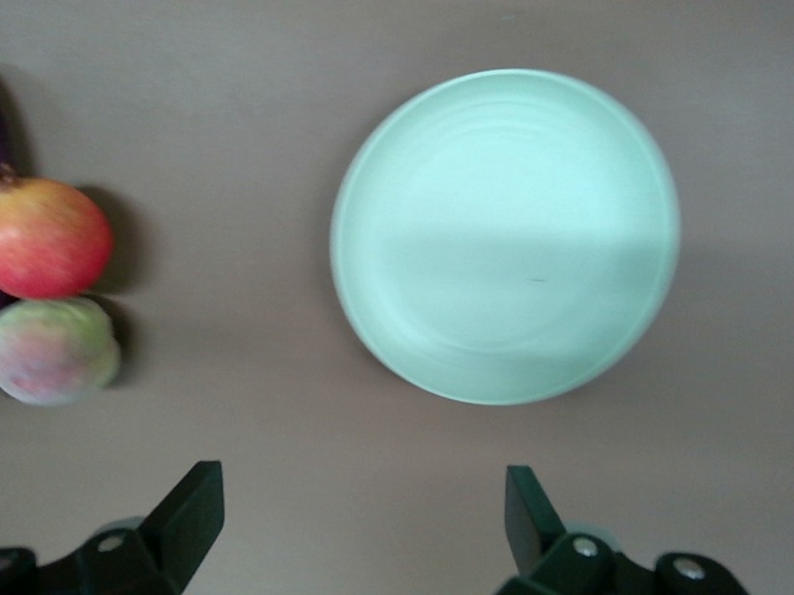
### How far ahead of the fingertips is the mint green plate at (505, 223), measured along the gripper's pointing direction?
18.5 cm.

### What left-right and up-down translation of the end effector aligns it with the peach at (58, 347), leaving depth alone?
Left by 21.8 cm, then up by 0.9 cm.

### If I wanted my jaws lined up with the mint green plate, how far would I slide sideways?
Right by 8.7 cm.

### In the hand cam, gripper up or down to aim squarely at the mint green plate?
Up.

### How much farther forward along the tool axis is the peach at (58, 347) than the fingertips?
16.1 cm.

